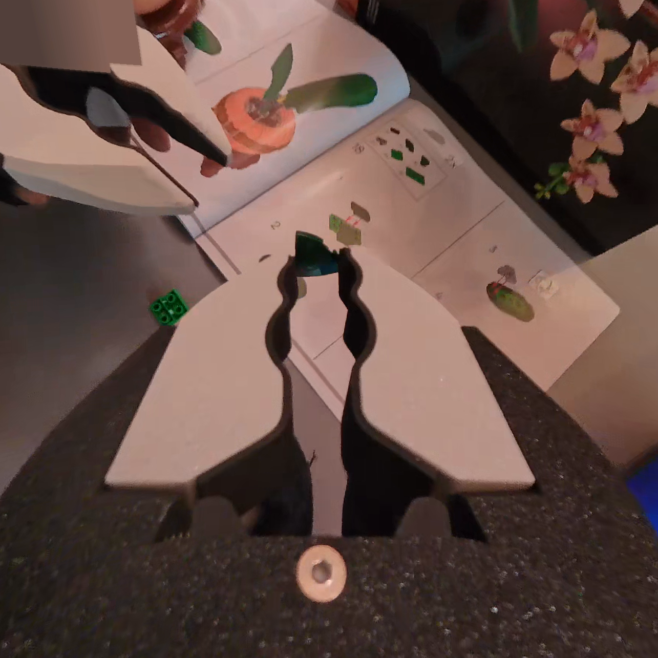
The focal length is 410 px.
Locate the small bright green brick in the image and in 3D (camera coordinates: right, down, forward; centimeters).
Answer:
[169, 307], at (-8.7, -1.3, 22.3)

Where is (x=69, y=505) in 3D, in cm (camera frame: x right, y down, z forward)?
(-3.8, 2.5, 6.2)

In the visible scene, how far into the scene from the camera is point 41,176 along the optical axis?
0.401ft

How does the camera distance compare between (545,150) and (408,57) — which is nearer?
(545,150)

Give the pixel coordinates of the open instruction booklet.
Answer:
(418,222)

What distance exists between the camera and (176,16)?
0.24 m

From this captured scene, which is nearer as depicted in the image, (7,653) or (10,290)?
(7,653)

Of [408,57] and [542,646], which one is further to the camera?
[408,57]

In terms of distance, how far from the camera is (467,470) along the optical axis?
0.07m

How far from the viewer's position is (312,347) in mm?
228

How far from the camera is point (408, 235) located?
0.812ft

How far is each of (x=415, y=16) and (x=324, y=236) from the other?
0.497 ft

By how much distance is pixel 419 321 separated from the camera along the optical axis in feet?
0.32

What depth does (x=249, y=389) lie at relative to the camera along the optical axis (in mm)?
80

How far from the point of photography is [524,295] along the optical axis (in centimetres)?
24.7

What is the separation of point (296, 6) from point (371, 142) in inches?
5.03

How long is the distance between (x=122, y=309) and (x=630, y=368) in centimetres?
28.9

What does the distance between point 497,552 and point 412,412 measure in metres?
0.03

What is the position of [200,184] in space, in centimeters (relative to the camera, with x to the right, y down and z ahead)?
(-7.4, -8.4, 23.0)
